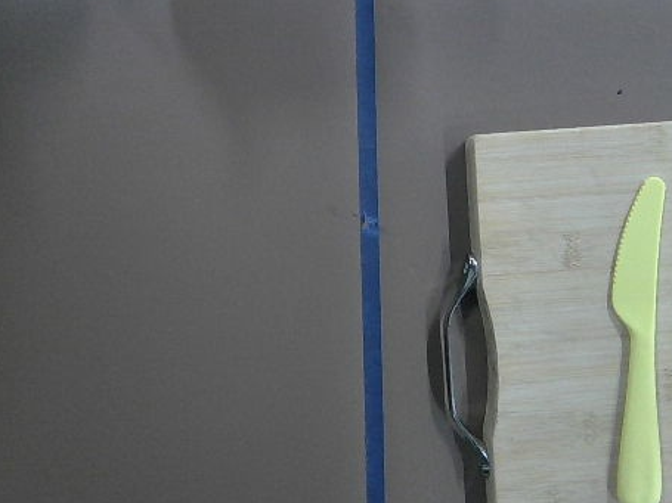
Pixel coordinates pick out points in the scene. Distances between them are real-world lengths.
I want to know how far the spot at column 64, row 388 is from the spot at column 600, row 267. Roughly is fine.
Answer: 29 cm
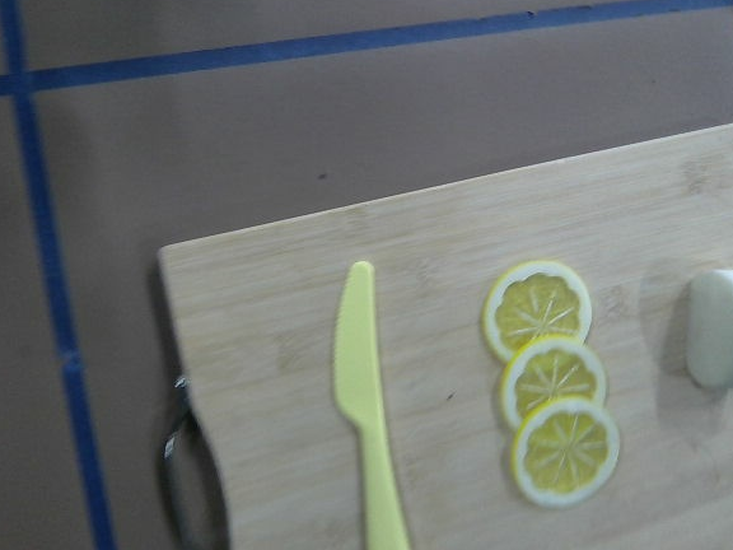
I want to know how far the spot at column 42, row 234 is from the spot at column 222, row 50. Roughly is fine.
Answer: 13 cm
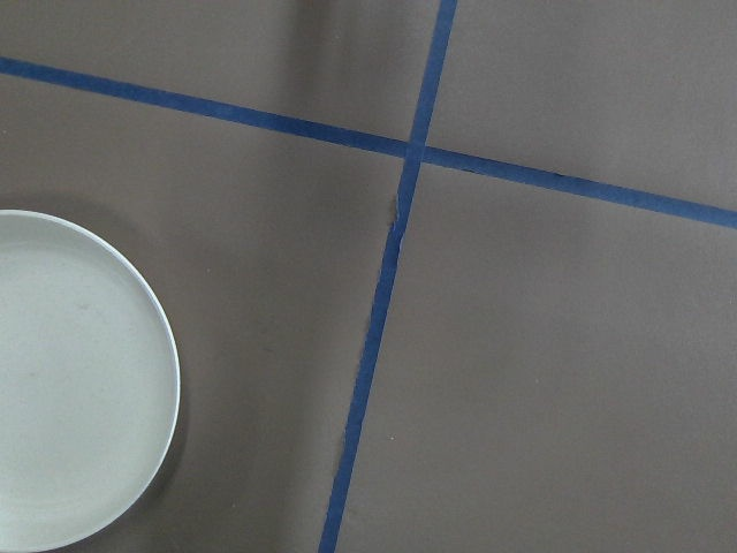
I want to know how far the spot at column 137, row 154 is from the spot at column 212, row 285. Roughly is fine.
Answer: 9 cm
